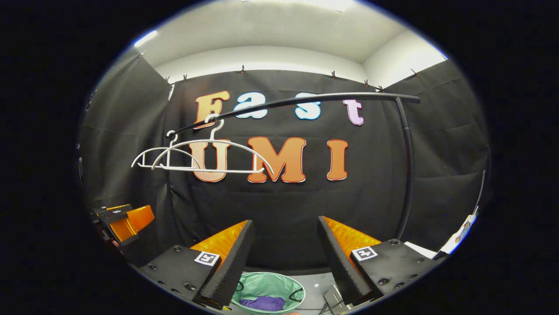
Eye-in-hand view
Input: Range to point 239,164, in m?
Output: approximately 0.888 meters
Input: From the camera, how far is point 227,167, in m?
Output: approximately 0.884 meters
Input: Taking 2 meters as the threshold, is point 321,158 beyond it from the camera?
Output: no
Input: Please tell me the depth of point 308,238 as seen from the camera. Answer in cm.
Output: approximately 86.6 centimeters
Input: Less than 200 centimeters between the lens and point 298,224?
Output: yes
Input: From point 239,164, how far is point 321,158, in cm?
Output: approximately 54.5 centimeters
